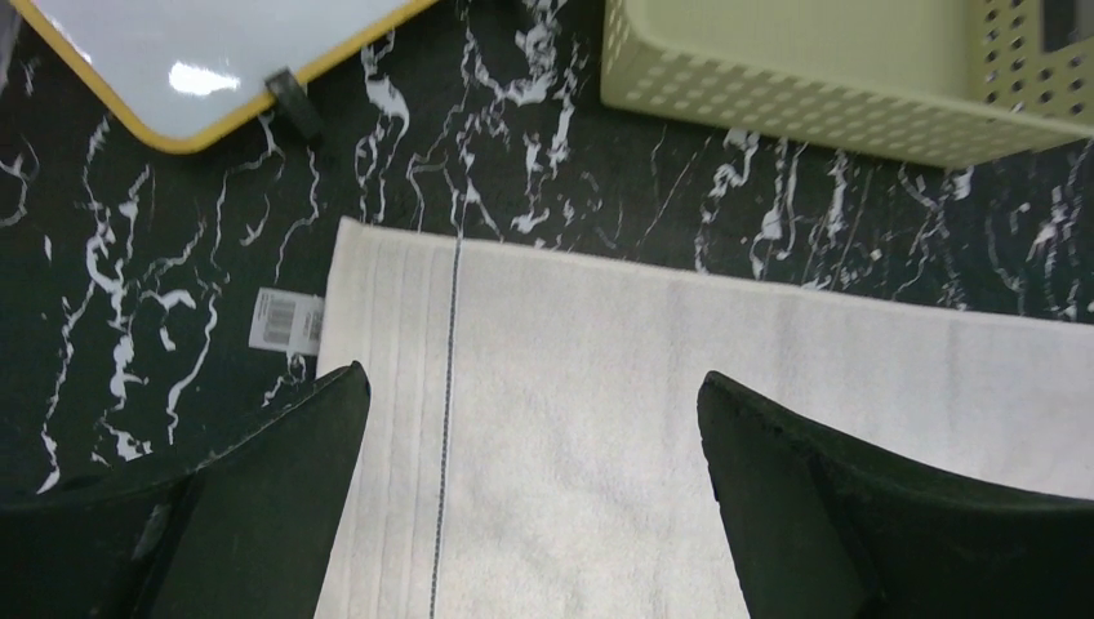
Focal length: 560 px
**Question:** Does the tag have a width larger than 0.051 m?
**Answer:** no

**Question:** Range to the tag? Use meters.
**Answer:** The tag lies at roughly 0.286 m from the camera.

